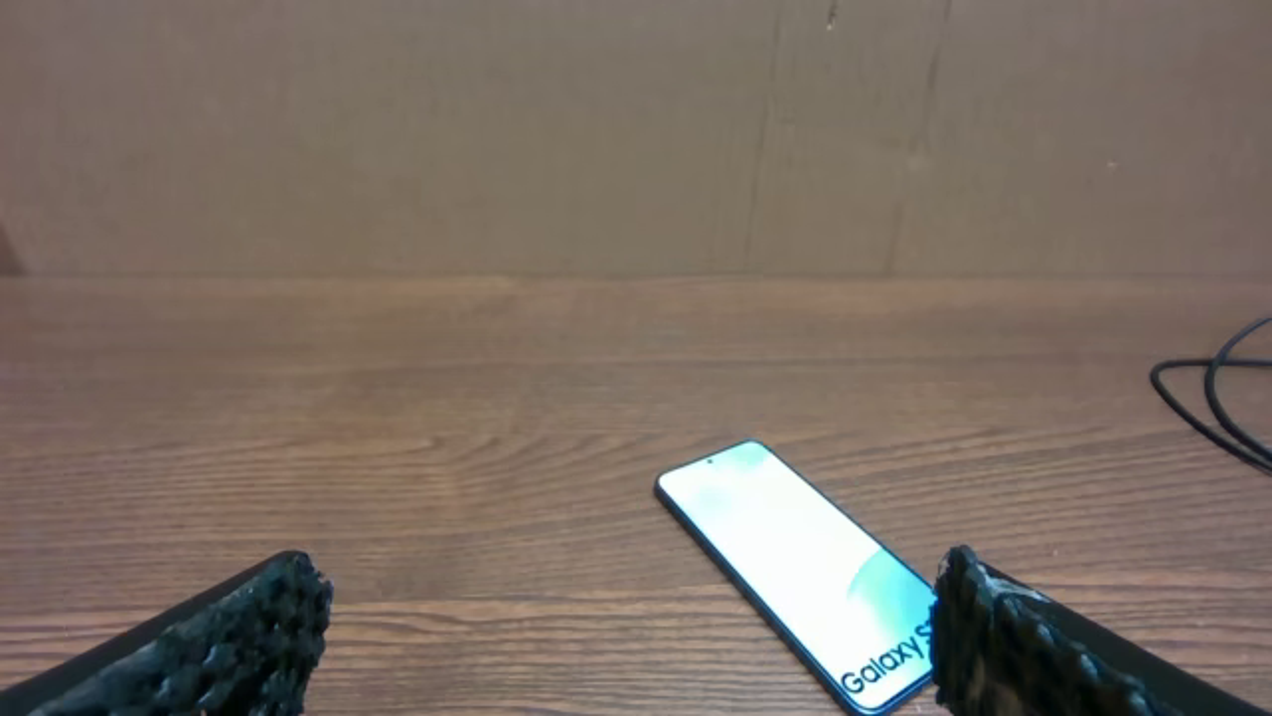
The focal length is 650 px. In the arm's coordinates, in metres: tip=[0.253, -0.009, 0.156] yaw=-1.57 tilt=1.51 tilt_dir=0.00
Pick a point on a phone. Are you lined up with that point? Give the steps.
Phone: pixel (841, 597)
Spot straight below the gripper: below the picture
Offset right in the picture ≈ 0.101 m
Offset up in the picture ≈ 0.135 m
Picture right, in the arm's axes = (cos(yaw), sin(yaw)) = (cos(-1.57), sin(-1.57)) = (0.001, -1.000)
Picture up, in the arm's axes = (-sin(yaw), cos(yaw)) = (1.000, 0.001)
Move = offset right * picture right + offset up * picture up = 0.101 * (0.001, -1.000) + 0.135 * (1.000, 0.001) = (0.135, -0.101) m
Target = tip + move = (0.253, -0.009) + (0.135, -0.101) = (0.388, -0.110) m
Distance to move = sqrt(0.135^2 + (-0.101)^2) = 0.169 m
Lined up (within 0.02 m)? 0.169 >= 0.02, so no
